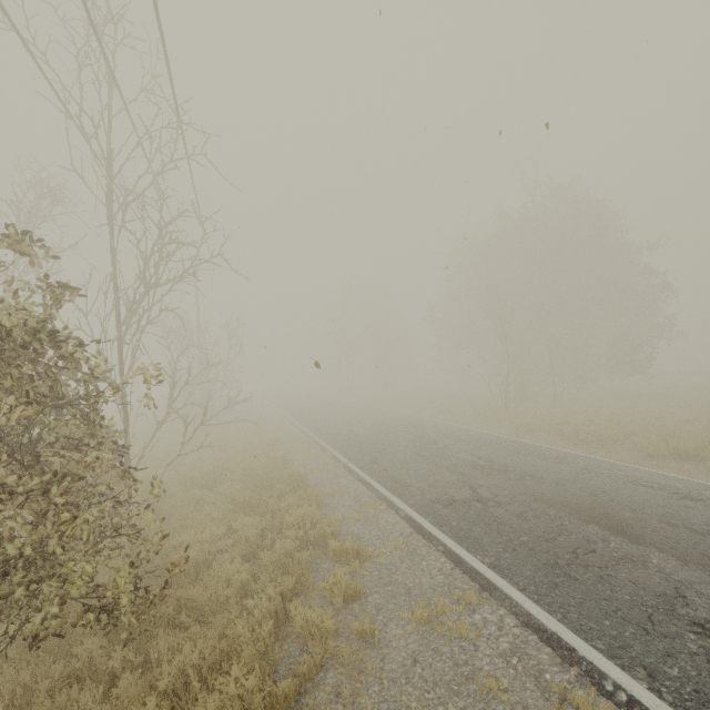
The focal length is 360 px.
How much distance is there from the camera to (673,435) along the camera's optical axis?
42.7 feet

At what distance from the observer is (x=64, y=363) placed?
15.6ft

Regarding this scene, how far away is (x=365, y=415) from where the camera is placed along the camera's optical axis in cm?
2406

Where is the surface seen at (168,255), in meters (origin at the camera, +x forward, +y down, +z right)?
(8.41, -2.35, -4.43)

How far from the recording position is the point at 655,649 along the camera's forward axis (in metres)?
4.05

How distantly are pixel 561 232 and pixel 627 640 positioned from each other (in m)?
28.6

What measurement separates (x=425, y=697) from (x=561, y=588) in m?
2.64

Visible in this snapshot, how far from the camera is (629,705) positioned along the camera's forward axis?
11.6 feet

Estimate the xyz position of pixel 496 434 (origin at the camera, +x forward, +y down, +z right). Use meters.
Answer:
(16.03, 3.58, 6.39)

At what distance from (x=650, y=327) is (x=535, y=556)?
2931 centimetres

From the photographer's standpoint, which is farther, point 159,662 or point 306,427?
point 306,427

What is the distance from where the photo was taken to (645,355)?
2447 cm

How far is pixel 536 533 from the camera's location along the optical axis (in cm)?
678

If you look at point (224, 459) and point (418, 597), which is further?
point (224, 459)

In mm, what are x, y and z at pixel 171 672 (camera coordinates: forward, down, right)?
(3984, 3567, -2061)

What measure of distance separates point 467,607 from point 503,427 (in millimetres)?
14303

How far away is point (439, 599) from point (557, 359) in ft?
82.0

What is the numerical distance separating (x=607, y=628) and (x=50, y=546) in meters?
6.55

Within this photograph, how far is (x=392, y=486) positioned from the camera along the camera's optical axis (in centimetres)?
1009

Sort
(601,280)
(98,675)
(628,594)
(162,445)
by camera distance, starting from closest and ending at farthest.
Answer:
(98,675)
(628,594)
(162,445)
(601,280)

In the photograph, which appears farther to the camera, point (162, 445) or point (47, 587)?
point (162, 445)

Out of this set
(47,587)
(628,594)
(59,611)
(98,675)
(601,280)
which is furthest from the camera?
(601,280)

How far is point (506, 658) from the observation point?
4.30 metres
